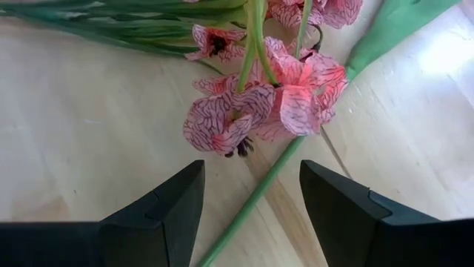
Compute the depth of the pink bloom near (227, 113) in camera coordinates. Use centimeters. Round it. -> I'd estimate 8 cm.
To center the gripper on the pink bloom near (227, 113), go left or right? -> Should be left.
